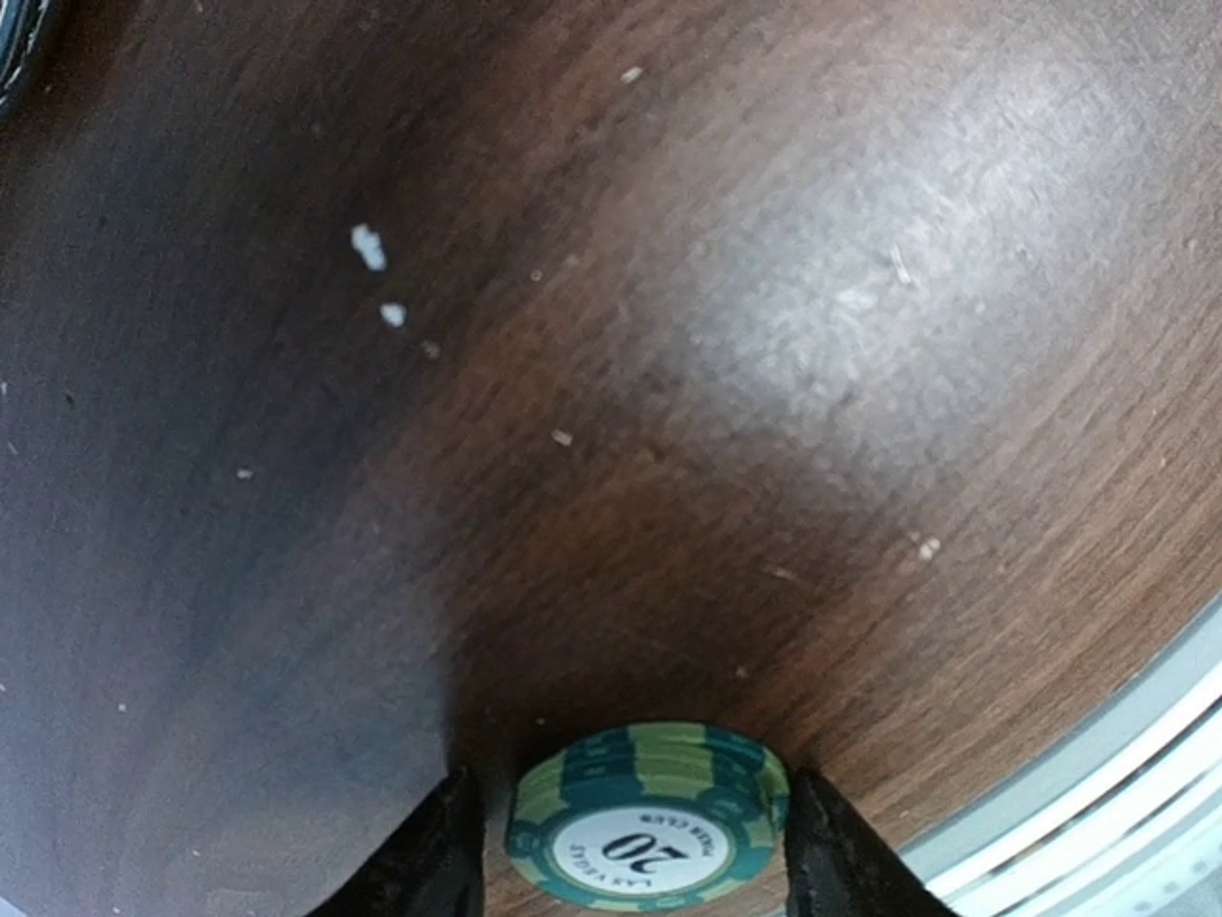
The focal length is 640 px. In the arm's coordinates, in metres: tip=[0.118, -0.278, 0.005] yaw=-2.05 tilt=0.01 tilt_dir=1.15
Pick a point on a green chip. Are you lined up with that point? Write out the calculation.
Green chip: pixel (652, 816)
Going straight down, the gripper lands at: (634, 811)
Offset right in the image ≈ 0.002 m
Offset up in the image ≈ 0.013 m
Image right, in the arm's axes = (cos(yaw), sin(yaw)) = (cos(-2.05), sin(-2.05)) = (-0.461, -0.887)
Image up, in the arm's axes = (-sin(yaw), cos(yaw)) = (0.887, -0.461)
Move = offset right × image right + offset up × image up = 0.002 × (-0.461, -0.887) + 0.013 × (0.887, -0.461) = (0.011, -0.008) m
Target = tip + move = (0.118, -0.278) + (0.011, -0.008) = (0.129, -0.286) m
Length of the move = √(0.011² + (-0.008)²) = 0.014 m
Lined up (within 0.02 m)? 0.014 < 0.02, so yes
